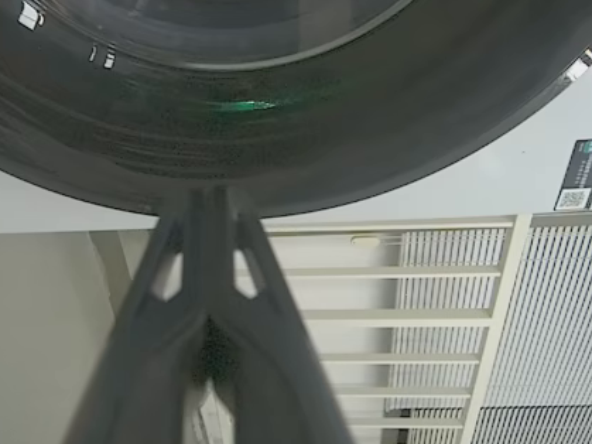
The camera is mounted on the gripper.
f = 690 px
depth of the surface at 547,77: 39.8 centimetres
the surface at 458,275 camera distance: 194.6 centimetres
range to the surface at 274,67: 41.8 centimetres
proximity winner the surface at 317,17 vs the surface at 43,341: the surface at 317,17
measured depth of the surface at 390,71: 41.3 centimetres
